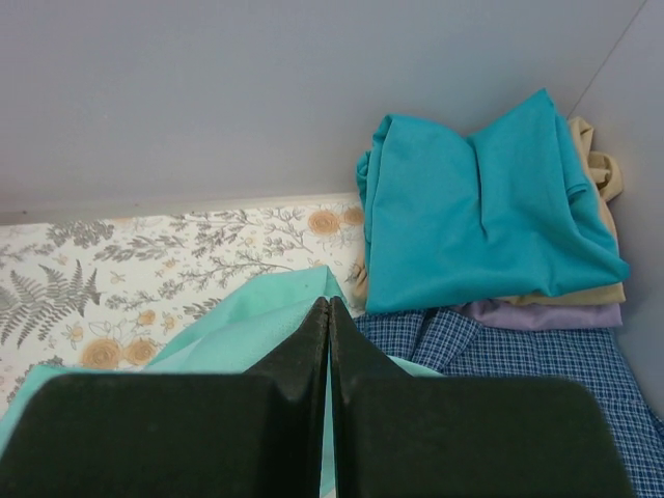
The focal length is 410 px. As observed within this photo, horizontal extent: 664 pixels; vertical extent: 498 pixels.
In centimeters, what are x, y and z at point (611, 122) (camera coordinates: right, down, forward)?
(29.4, -13.8, 42.5)

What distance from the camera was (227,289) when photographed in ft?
1.530

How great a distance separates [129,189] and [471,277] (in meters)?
0.422

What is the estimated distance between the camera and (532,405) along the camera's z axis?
3.2cm

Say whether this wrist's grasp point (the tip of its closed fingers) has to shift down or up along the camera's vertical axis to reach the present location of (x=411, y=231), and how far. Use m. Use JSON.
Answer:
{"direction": "up", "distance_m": 0.042}

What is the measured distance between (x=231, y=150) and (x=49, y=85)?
182mm

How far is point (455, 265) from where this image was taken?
0.387 metres

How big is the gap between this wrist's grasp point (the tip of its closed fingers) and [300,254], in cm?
34.7

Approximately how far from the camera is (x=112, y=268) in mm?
476

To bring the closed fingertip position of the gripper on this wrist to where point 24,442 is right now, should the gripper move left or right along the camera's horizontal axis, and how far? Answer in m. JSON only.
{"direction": "left", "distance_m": 0.022}

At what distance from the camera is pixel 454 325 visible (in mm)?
404

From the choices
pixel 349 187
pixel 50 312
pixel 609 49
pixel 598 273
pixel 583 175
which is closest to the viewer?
pixel 598 273

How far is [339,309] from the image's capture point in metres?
0.130

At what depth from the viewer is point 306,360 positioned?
0.088 metres

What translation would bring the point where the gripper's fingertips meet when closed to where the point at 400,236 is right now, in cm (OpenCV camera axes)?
(7.2, -3.7, 27.1)

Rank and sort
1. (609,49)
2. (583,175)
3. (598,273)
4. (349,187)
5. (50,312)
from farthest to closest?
1. (349,187)
2. (50,312)
3. (609,49)
4. (583,175)
5. (598,273)

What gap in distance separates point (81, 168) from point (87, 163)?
0.013 m

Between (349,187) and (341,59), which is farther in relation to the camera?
(349,187)

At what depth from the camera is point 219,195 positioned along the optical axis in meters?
0.534

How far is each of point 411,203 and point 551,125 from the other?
0.154m

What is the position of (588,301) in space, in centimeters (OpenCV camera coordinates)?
(24.3, 4.5, 38.2)

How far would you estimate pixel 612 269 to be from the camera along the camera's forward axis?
343 millimetres

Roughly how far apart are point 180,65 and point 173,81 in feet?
0.063

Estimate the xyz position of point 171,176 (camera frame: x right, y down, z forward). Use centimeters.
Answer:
(-19.8, -9.5, 50.0)

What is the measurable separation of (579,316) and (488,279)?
11.1 cm

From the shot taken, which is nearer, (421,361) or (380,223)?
(421,361)
